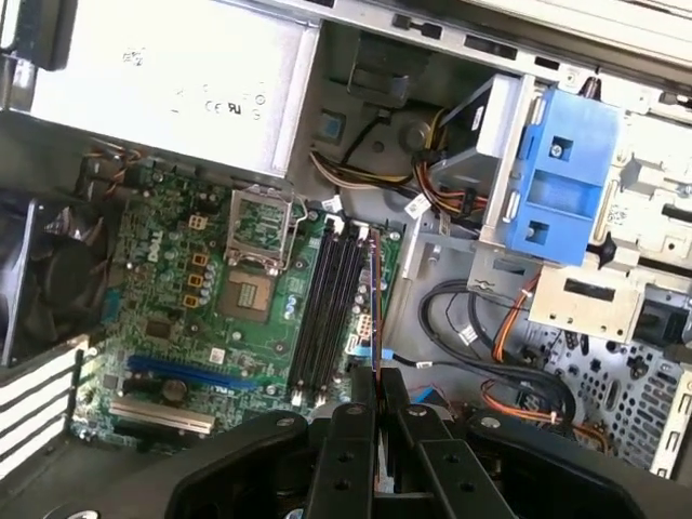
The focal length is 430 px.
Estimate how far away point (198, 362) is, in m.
0.373
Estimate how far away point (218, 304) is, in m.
0.365
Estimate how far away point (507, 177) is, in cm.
21.8
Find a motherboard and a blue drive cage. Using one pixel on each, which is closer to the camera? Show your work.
Motherboard: pixel (239, 305), depth: about 36.8 cm
Blue drive cage: pixel (566, 154), depth: about 21.6 cm
Comparison: 21.6 < 36.8
Closer to the camera: blue drive cage
